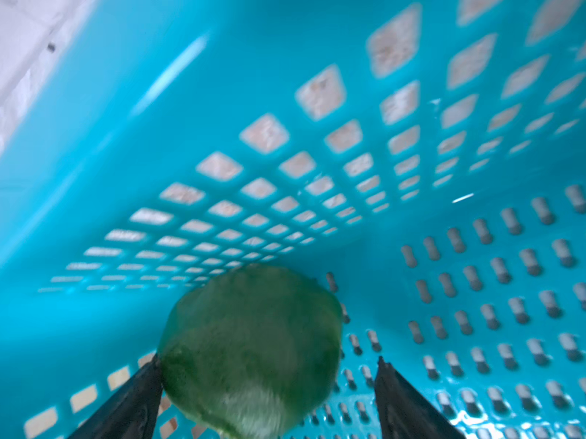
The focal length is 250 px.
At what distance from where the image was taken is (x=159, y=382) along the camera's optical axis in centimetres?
8.4

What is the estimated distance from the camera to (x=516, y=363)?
0.104 meters

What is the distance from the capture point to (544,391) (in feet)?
0.331

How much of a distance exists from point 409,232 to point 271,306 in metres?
0.068

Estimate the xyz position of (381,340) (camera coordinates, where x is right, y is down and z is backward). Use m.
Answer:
(0.042, 0.055, -0.121)

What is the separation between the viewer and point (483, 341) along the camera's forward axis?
10.7 cm

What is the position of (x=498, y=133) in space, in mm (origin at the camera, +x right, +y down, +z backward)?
(54, -21, -72)

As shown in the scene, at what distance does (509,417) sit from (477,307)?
42mm

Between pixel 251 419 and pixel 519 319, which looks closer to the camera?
pixel 251 419

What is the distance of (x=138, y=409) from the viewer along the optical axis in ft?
0.230

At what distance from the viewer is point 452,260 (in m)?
0.110

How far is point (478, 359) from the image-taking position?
108 mm

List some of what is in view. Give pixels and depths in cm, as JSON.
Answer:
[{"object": "round green fruit", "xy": [250, 349], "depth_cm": 8.7}]

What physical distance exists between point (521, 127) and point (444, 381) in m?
0.098

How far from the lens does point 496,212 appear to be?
0.104 metres

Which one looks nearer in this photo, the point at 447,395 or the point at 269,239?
the point at 269,239

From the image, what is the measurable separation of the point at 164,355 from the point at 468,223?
0.423ft
